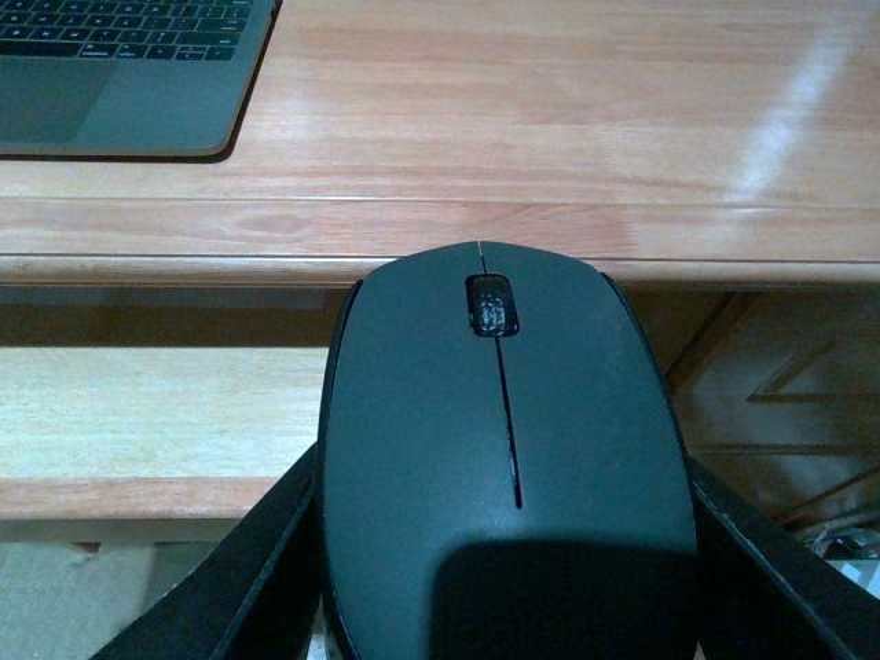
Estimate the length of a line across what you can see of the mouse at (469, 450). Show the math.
True size ≈ 5.4 cm
Endpoints: (318, 450), (682, 450)
Apparent size = 682 − 318 = 364 px
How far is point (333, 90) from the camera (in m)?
0.299
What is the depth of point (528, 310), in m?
0.093
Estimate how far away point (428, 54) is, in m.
0.324
